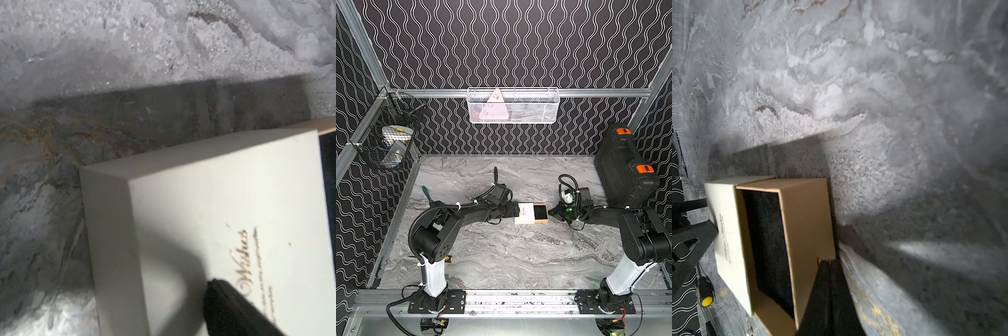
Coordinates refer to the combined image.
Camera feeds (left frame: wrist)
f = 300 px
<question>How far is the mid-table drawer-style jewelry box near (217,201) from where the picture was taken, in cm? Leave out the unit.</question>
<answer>10.6</answer>
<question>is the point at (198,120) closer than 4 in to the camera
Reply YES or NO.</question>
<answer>NO</answer>
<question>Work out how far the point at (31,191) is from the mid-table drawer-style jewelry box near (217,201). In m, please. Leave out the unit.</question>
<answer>0.062</answer>
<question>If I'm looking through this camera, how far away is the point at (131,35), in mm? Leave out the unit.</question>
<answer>123</answer>
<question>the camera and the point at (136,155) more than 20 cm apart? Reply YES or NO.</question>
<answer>NO</answer>
